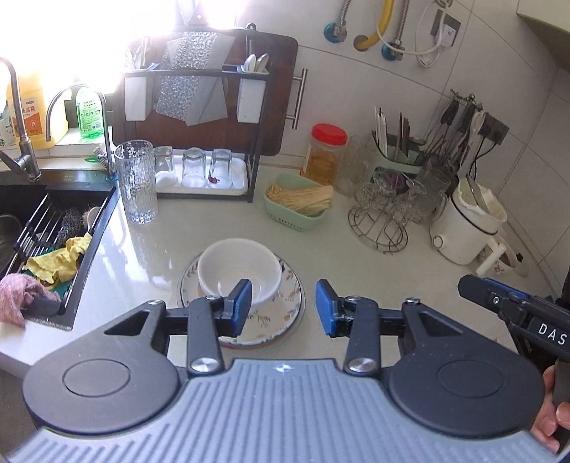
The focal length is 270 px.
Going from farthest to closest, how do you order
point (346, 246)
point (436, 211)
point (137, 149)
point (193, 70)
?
point (436, 211)
point (346, 246)
point (137, 149)
point (193, 70)

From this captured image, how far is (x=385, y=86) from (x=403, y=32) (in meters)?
0.16

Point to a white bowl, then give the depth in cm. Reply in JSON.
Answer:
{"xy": [238, 270], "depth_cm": 42.9}

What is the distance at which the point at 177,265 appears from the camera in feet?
1.47

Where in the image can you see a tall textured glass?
(137,181)

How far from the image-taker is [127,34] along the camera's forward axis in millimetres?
332

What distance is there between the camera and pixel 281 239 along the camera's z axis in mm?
551

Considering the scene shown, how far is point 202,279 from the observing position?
345 millimetres

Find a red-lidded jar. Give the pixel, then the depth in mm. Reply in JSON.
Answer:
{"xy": [326, 153], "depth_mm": 640}

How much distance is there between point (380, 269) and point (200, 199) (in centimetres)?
42.6

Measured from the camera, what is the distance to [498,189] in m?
0.96

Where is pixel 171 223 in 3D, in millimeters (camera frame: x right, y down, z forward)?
(-230, 0, 514)

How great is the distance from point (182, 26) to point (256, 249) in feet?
1.32

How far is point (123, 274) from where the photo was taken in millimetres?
403

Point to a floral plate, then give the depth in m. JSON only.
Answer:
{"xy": [281, 317], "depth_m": 0.389}

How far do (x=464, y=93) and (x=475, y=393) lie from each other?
90.5 centimetres

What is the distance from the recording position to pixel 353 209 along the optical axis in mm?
677

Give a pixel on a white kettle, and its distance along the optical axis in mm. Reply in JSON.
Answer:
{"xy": [466, 224], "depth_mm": 543}

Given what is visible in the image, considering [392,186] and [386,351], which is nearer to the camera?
[386,351]

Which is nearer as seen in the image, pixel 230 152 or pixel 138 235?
pixel 138 235

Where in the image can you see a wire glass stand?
(383, 217)

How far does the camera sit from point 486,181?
35.66 inches

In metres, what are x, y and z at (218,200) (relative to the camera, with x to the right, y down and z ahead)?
(-0.151, -0.054, 0.597)
